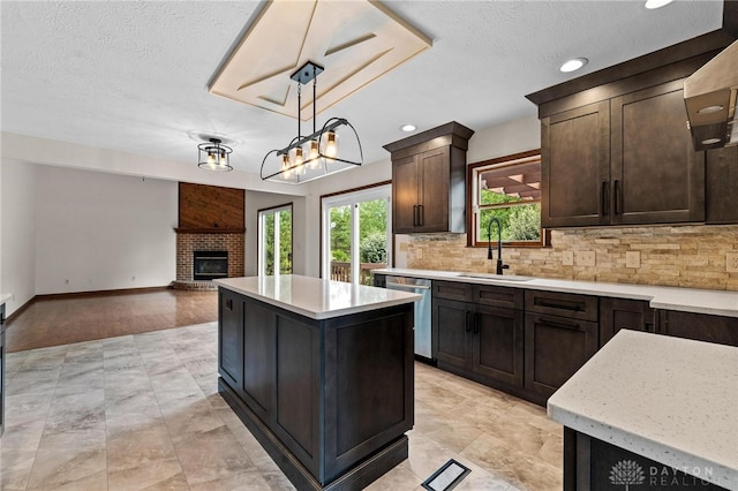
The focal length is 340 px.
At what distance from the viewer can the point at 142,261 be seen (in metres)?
8.46

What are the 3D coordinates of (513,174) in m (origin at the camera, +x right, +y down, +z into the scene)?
(1.50, -0.74, 3.48)

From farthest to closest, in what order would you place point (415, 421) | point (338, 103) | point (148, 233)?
point (148, 233) > point (338, 103) > point (415, 421)

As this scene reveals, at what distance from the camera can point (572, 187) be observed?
8.65ft

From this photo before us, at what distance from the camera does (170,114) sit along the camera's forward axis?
321 cm

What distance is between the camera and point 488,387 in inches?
115

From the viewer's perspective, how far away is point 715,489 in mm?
549

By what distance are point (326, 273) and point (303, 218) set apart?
4.39 feet

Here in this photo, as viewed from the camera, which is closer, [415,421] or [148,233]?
[415,421]

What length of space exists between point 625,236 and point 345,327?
95.3 inches

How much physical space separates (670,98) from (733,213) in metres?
0.82

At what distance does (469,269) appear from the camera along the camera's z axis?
3.73 m

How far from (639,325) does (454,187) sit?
2066mm

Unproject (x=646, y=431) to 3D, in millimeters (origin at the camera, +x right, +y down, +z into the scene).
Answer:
(477, 321, 577)

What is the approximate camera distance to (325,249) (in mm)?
6156

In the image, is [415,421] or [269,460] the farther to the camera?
[415,421]

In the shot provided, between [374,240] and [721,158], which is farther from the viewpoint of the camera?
[374,240]

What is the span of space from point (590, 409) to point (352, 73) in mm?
2444

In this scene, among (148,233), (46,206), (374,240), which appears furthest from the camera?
(148,233)

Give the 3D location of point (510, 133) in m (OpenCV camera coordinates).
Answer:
(1.44, -1.14, 3.41)

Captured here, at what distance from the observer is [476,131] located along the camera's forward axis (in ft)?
12.1

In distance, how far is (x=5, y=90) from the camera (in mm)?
2723

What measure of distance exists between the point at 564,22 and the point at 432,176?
1.93m
